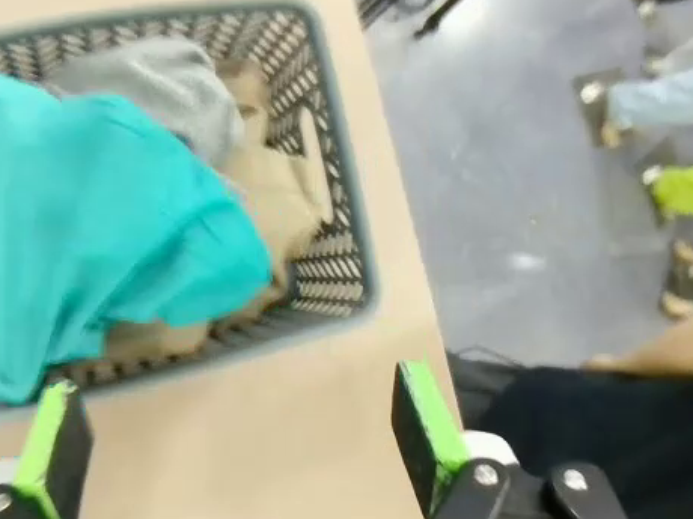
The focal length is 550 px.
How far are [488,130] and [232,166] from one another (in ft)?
4.954

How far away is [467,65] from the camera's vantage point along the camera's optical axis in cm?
166.6

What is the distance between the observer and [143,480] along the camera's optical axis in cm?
39.4

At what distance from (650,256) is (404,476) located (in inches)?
75.12

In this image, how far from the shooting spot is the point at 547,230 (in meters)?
1.743

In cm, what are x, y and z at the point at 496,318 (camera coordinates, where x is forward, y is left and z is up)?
(162.7, -45.7, -18.0)

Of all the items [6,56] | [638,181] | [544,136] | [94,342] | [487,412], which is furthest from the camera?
[638,181]

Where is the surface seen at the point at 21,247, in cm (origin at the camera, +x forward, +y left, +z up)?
(22.7, 15.2, 0.5)

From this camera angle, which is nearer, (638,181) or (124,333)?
(124,333)

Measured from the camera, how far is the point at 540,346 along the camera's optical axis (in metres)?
1.692

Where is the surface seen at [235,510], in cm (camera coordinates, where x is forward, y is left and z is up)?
(42.1, 9.3, -21.1)

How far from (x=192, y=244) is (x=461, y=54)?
1.628 meters

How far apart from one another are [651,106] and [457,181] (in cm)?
76.1

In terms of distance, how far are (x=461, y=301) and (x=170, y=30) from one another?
1367 mm

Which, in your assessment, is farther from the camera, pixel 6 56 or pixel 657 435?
pixel 657 435

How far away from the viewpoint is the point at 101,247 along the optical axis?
218 millimetres

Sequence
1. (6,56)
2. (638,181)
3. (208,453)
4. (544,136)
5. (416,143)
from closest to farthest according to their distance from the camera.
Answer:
1. (6,56)
2. (208,453)
3. (416,143)
4. (544,136)
5. (638,181)

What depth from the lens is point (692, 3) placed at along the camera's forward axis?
2.401 m

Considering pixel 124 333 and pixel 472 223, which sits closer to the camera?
pixel 124 333

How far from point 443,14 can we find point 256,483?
1.359 metres

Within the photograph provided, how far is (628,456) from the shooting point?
461 millimetres

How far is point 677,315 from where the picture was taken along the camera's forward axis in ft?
6.439

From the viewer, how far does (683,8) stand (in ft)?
7.694
